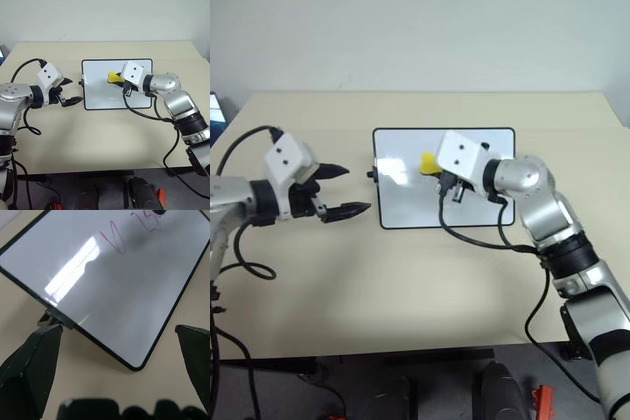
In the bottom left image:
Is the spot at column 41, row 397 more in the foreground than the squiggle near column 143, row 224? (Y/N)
Y.

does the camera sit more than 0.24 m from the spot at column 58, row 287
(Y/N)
N.

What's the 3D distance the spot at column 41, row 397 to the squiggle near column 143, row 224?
That's roughly 0.240 m.

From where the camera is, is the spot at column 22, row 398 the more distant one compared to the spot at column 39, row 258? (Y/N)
N.

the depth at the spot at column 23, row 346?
Maybe 0.069 m.

